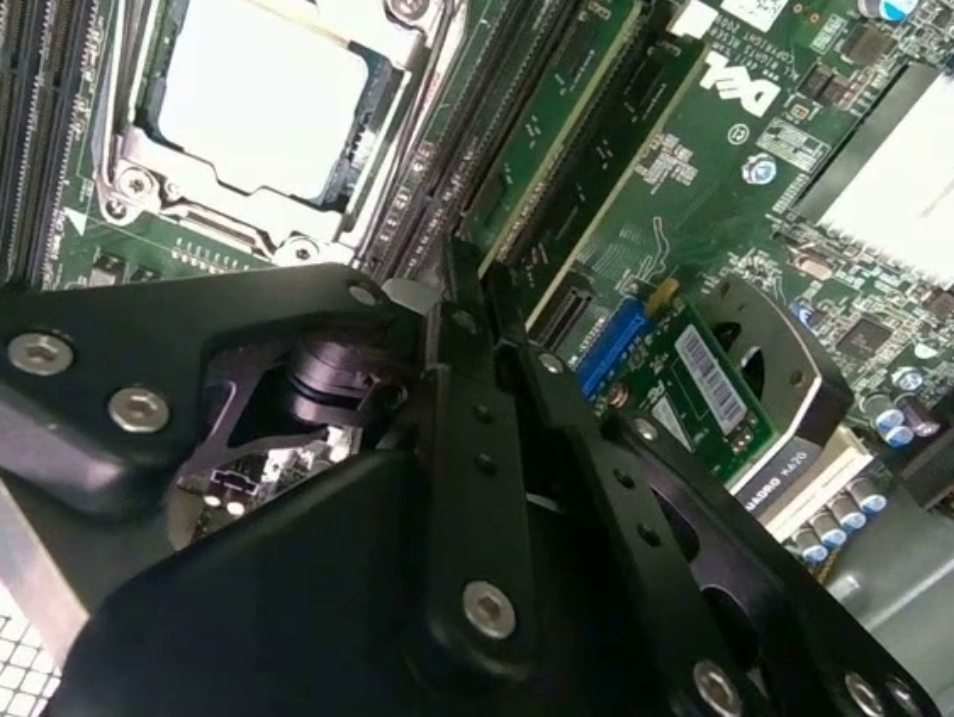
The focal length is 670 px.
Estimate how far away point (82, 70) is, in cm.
16.4
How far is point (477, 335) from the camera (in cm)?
12.3
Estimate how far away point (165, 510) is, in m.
0.072
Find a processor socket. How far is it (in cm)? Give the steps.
Pixel: (274, 90)
Edge pixels: (111, 60), (432, 104)
Apparent span = sqrt((432 - 111)^2 + (104 - 60)^2) = 324 px
Real span ≈ 7.8 cm
Depth = focal length * real span / apparent span = 670 * 7.8 / 324 = 16.1 cm
